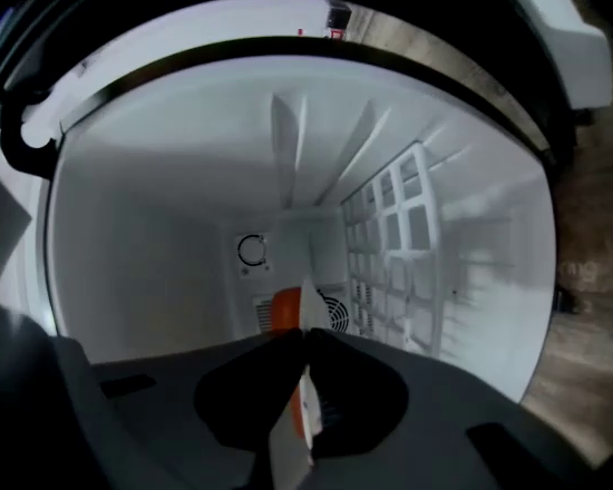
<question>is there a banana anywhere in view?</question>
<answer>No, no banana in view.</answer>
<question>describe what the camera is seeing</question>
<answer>A dark gripper holds something orange and white over the inside of a white, fridge-like container with a grid divider and round vents.</answer>
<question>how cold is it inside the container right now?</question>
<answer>Can't tell from the photo.</answer>
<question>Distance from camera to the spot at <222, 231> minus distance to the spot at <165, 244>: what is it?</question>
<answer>0.086 metres</answer>
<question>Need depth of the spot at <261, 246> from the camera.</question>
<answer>0.230 metres</answer>
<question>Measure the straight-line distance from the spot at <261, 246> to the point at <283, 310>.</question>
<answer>0.123 metres</answer>
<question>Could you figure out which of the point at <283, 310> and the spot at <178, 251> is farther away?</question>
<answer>the spot at <178, 251></answer>
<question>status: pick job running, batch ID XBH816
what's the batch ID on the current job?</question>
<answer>The batch ID is XBH816.</answer>
